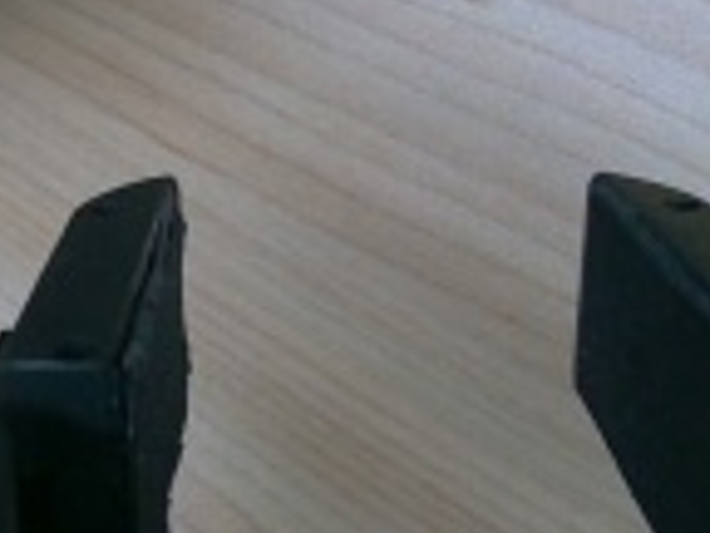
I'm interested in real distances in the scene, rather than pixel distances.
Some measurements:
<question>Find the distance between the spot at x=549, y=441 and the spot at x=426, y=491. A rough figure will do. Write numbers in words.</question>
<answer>two centimetres</answer>
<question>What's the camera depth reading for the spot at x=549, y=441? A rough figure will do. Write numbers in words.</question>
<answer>sixteen centimetres</answer>
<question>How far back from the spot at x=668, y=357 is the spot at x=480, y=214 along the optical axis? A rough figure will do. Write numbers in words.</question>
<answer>eight centimetres</answer>
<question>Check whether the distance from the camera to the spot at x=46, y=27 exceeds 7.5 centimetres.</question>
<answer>yes</answer>
